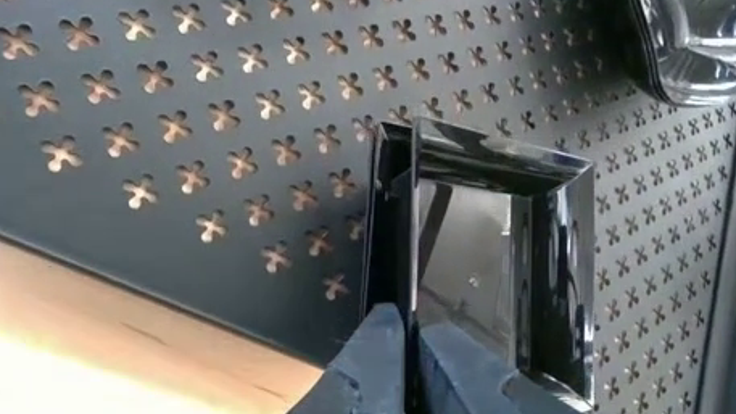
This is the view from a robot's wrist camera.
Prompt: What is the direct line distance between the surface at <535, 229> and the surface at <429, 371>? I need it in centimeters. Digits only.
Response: 6.6

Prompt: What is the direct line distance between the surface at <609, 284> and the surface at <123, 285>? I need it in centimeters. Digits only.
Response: 14.7

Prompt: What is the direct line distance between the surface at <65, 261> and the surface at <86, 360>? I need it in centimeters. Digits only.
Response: 2.0

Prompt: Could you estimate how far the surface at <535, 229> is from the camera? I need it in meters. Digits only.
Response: 0.136

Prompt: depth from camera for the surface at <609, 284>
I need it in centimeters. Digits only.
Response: 17.2

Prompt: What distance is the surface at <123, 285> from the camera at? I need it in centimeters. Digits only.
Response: 10.3

